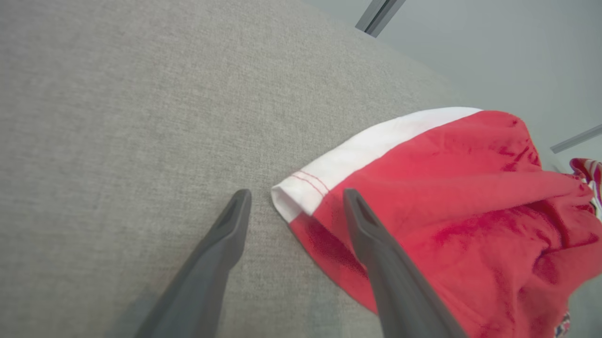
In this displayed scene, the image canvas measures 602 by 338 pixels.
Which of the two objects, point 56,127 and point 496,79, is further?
point 496,79

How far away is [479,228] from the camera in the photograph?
0.15 m

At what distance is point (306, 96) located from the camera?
0.16 m

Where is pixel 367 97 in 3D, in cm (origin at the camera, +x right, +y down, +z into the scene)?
(5.6, -5.6, 19.5)

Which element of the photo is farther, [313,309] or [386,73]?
[386,73]

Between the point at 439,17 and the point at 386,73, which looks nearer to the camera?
the point at 386,73

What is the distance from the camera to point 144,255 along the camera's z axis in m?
0.08

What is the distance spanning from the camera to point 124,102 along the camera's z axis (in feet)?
0.35

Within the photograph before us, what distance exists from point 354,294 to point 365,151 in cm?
7.8

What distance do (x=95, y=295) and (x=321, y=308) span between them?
0.09 meters

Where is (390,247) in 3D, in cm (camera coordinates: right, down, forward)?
(2.8, 2.6, 7.2)

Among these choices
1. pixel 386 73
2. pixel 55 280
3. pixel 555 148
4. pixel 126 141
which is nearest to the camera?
pixel 55 280

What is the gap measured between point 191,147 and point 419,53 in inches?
28.23

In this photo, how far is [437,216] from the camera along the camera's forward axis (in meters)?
0.13

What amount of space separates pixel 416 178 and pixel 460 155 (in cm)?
7.1

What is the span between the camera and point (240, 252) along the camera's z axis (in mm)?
86

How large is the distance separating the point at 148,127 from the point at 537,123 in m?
1.20

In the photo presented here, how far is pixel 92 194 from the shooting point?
3.36 inches

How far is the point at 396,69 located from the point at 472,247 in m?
0.20

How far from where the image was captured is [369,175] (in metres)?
0.13

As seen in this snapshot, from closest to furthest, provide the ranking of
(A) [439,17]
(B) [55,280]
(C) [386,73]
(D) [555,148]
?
(B) [55,280]
(C) [386,73]
(A) [439,17]
(D) [555,148]

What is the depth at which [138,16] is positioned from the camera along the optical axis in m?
0.13

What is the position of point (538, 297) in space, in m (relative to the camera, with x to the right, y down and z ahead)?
(0.144, 0.080, 0.132)
